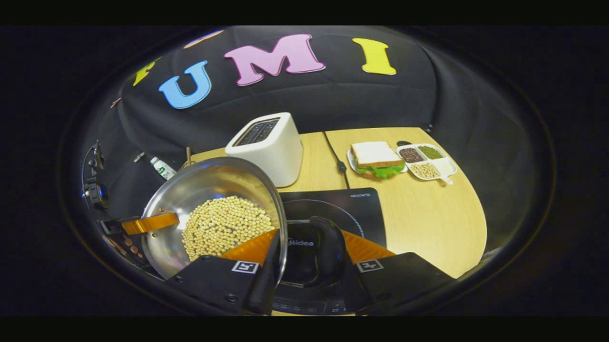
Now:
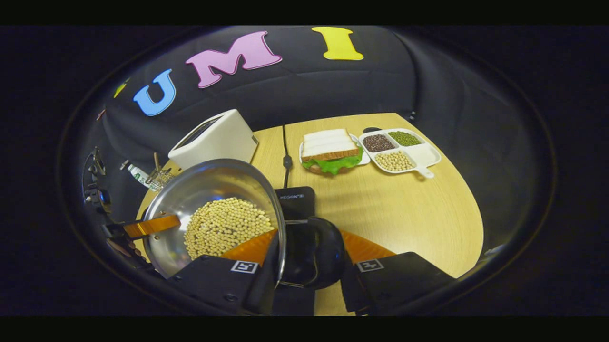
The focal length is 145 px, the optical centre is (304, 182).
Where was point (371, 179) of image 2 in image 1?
[409, 184]
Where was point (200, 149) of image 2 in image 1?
[268, 146]
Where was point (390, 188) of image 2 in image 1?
[422, 191]
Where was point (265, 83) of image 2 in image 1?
[304, 88]
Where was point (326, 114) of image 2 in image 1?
[357, 123]
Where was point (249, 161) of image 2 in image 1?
[304, 163]
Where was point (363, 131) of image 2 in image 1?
[397, 143]
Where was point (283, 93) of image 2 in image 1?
[320, 100]
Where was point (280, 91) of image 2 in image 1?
[318, 97]
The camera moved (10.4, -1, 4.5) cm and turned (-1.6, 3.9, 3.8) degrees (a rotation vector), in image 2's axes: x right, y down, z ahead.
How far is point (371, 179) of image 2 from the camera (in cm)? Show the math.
Same point in image 1: (409, 184)
Lens distortion: too large to triangulate
Depth ≈ 22.4 cm
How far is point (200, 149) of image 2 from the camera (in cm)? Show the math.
Same point in image 1: (268, 146)
Lens distortion: too large to triangulate
Depth ≈ 20.1 cm
